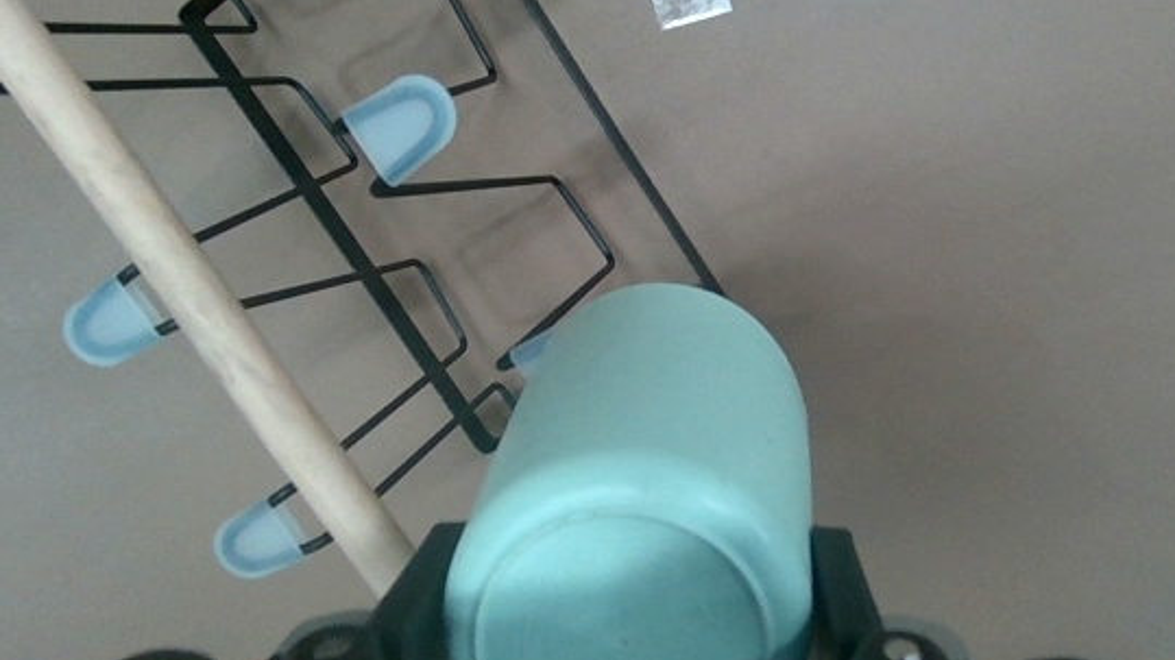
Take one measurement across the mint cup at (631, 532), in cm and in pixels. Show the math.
Physical span ≈ 5.2 cm
Opposite edges: (465, 532), (807, 532)
Apparent span = 807 - 465 = 342 px
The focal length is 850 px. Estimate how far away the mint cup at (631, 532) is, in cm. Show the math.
Depth = focal length * physical span / apparent span = 850 * 5.2 / 342 = 12.9 cm
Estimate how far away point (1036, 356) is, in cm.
34.3
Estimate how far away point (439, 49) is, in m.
0.35
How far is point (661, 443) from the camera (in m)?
0.13
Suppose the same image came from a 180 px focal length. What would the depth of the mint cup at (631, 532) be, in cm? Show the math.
Depth = focal length * physical span / apparent span = 180 * 5.2 / 342 = 2.7 cm
